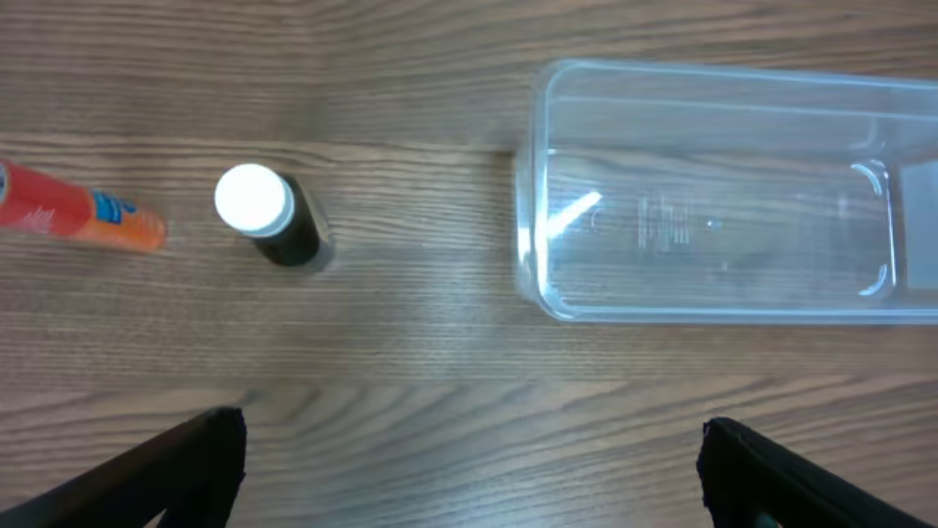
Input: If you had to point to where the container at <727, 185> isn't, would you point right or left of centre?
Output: Left
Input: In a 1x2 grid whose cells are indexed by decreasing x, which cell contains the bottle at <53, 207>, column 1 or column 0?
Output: Column 1
